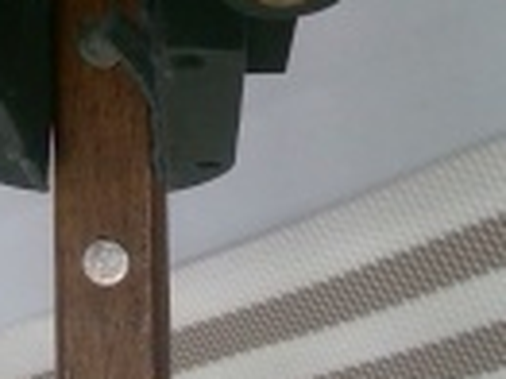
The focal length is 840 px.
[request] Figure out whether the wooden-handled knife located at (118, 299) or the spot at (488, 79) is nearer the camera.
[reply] the wooden-handled knife located at (118, 299)
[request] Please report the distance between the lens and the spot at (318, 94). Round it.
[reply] approximately 7in
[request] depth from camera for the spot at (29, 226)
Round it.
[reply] approximately 8in
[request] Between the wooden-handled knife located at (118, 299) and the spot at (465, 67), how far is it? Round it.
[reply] approximately 3in
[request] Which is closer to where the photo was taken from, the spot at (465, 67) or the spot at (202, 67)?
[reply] the spot at (202, 67)
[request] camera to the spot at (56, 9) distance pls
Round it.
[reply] approximately 4in
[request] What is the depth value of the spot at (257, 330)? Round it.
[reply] approximately 8in
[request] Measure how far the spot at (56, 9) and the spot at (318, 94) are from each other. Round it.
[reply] approximately 3in
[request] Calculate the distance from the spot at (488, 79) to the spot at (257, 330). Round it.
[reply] approximately 3in
